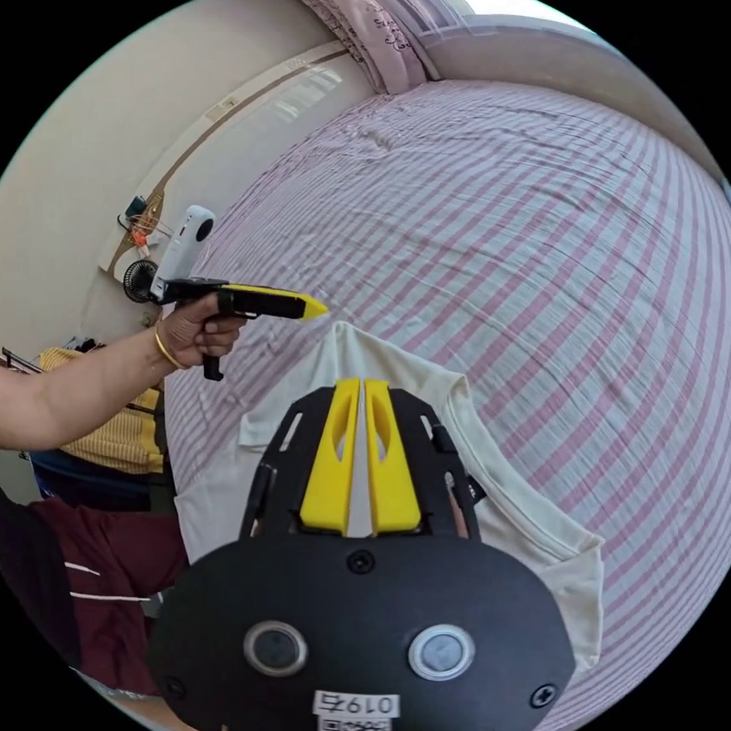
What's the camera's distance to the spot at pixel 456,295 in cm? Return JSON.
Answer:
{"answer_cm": 30.1}
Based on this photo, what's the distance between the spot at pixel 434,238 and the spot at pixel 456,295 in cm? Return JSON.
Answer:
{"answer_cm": 13.4}
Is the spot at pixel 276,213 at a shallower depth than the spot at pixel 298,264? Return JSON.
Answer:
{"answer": false}
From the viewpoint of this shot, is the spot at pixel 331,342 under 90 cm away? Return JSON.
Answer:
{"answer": true}
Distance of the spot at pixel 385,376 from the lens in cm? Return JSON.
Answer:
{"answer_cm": 30.1}
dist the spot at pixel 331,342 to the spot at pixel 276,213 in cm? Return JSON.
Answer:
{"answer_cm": 76.5}
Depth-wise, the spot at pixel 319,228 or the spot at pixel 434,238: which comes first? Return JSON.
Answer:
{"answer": "spot at pixel 434,238"}
